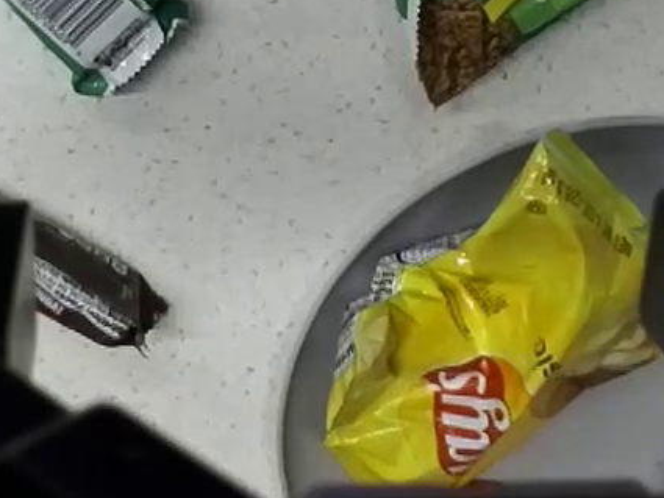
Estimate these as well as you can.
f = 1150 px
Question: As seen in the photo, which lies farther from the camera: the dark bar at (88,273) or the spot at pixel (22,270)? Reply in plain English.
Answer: The dark bar at (88,273) is more distant.

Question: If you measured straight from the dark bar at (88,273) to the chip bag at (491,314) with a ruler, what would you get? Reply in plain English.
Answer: It's about 6.0 inches.

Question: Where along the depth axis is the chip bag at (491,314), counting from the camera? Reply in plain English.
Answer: The camera is 17.4 inches from the chip bag at (491,314).

